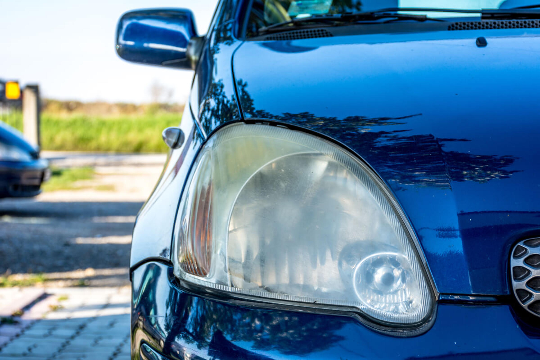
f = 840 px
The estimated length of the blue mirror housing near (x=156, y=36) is 0.20 m.
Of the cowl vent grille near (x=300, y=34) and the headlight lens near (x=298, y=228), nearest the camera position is the headlight lens.
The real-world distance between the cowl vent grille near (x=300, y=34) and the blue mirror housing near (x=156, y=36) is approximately 0.46 m.
